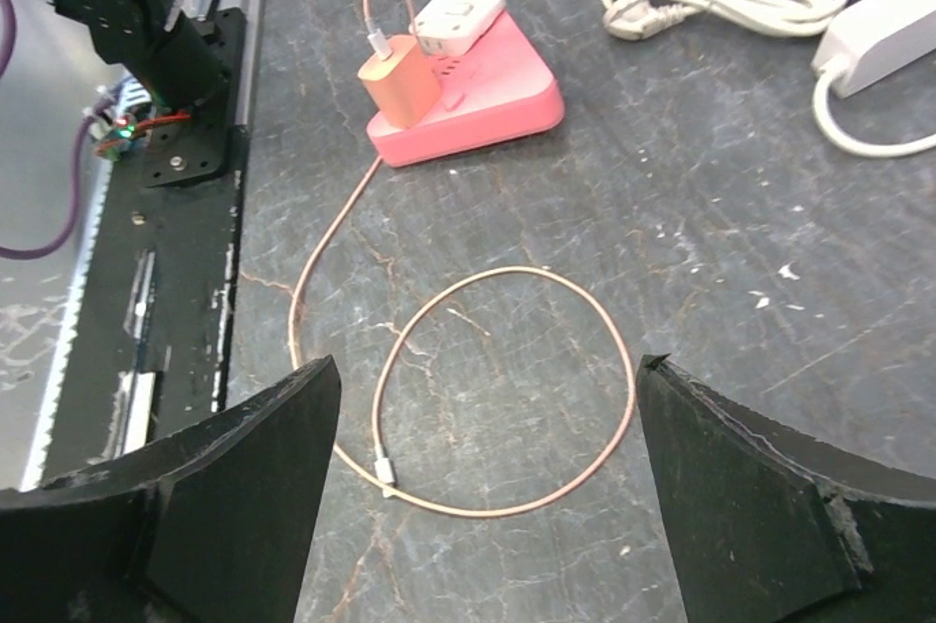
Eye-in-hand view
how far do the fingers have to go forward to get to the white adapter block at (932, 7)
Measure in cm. 27.0 centimeters
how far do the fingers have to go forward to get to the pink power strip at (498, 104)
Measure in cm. 25.8 centimeters
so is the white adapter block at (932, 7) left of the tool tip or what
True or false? false
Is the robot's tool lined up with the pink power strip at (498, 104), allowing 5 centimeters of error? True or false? false
